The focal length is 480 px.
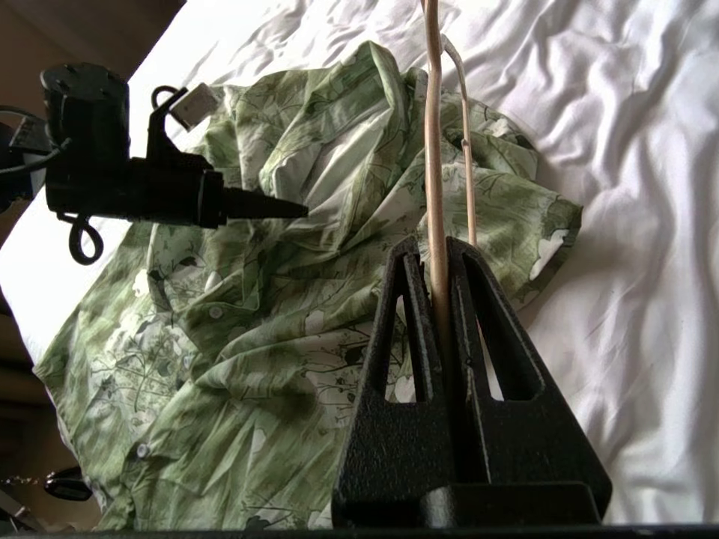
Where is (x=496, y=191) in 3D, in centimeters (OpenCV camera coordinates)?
(11.0, -6.3, 38.2)

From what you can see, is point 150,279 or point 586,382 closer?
point 586,382

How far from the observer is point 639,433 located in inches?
11.41

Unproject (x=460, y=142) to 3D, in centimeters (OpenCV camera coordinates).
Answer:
(9.1, -11.3, 42.6)

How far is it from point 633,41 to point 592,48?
3.3cm

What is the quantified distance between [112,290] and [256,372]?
313 mm

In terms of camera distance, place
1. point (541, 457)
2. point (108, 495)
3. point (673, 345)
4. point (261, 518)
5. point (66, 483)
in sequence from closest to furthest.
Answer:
point (541, 457) → point (673, 345) → point (261, 518) → point (108, 495) → point (66, 483)

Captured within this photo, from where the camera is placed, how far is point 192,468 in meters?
0.461

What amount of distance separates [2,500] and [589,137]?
2.411ft

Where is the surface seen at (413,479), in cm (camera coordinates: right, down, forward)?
(0.8, 3.0, 6.9)

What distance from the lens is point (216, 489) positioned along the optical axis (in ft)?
1.444

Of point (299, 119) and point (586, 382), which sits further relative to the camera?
point (299, 119)

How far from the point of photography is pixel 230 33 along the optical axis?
757 millimetres

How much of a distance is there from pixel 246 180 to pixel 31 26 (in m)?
1.186

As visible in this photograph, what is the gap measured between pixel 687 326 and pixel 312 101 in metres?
0.414

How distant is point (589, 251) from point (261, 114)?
16.05 inches

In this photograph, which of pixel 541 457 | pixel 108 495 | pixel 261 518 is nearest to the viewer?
pixel 541 457

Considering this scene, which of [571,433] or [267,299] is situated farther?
[267,299]

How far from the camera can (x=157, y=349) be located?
21.66 inches

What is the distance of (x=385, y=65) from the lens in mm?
456

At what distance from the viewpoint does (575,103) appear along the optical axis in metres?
0.397

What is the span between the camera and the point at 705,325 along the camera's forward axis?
0.292 meters

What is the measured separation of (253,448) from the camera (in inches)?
17.06
